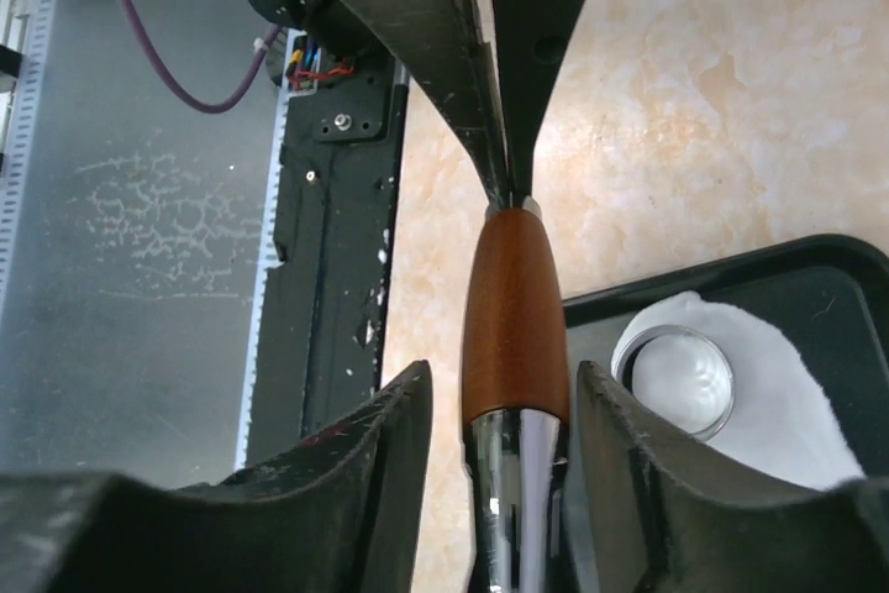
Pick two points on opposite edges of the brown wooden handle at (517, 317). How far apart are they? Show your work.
True span ≈ 2.5 cm
Endpoints: (466, 317), (563, 317)
Span in pixels = 563 − 466 = 97 px
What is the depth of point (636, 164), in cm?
37.2
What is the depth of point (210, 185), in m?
0.493
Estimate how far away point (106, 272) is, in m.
0.523
